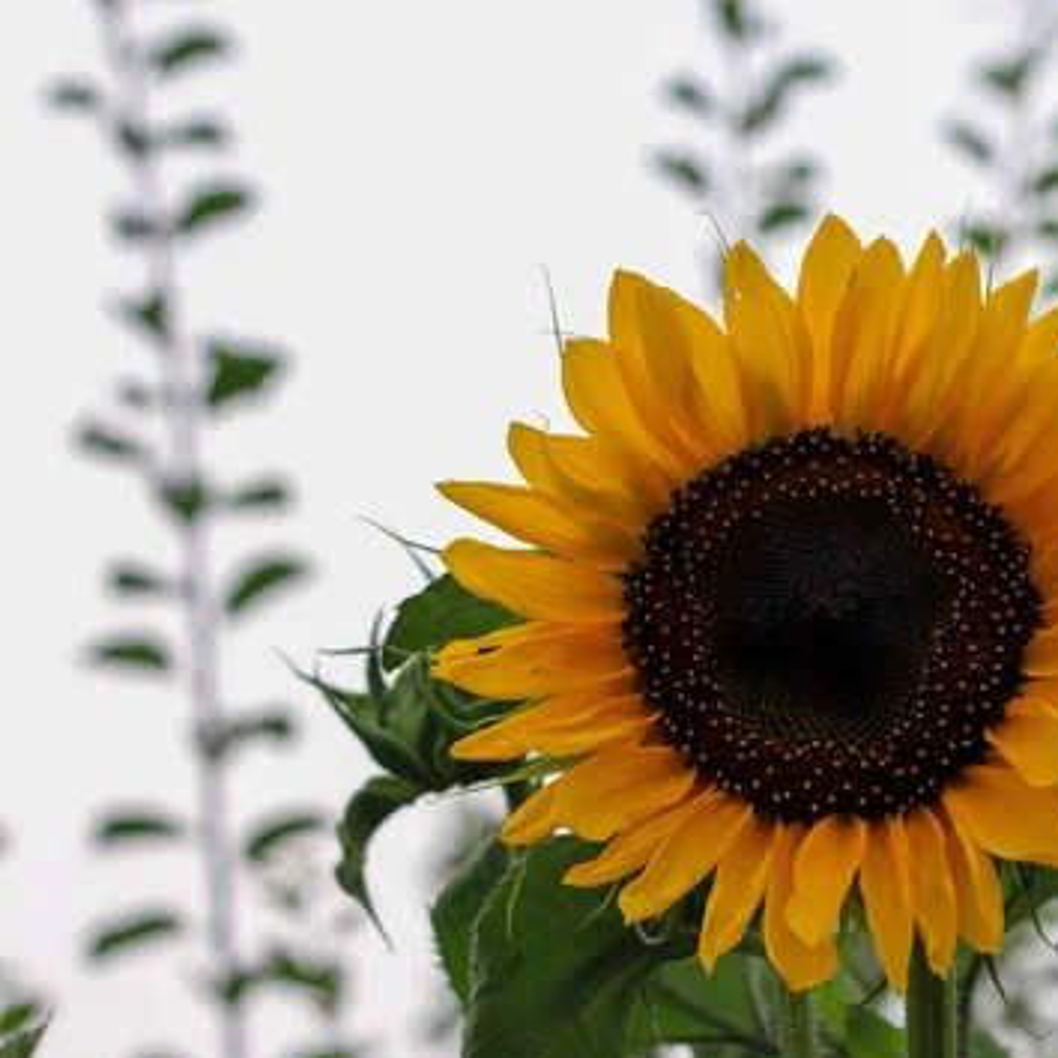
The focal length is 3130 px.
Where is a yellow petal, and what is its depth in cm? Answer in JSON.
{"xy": [560, 727], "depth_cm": 55.9}
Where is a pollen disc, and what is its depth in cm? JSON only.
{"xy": [829, 623], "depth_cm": 58.4}
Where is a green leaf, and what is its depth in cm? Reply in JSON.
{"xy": [554, 987], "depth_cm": 57.2}
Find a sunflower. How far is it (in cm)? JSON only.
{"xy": [835, 602], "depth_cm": 58.6}
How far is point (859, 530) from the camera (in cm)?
59.1
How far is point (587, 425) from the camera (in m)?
0.570
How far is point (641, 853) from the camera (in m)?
0.550
